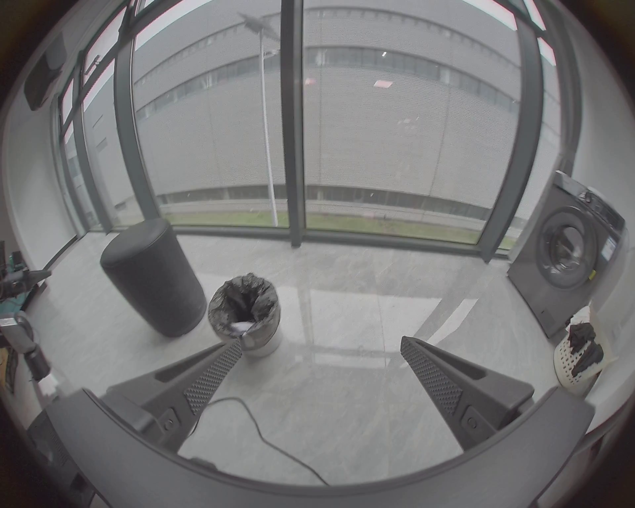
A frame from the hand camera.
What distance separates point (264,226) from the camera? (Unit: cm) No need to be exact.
125 centimeters.

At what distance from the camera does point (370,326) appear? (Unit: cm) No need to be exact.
Roughly 68 centimeters.

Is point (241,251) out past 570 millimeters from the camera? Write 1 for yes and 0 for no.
1

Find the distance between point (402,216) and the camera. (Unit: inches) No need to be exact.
Looks like 41 inches.

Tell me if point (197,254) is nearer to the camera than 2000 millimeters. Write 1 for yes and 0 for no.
1

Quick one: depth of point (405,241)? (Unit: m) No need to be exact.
I'd estimate 1.10 meters.

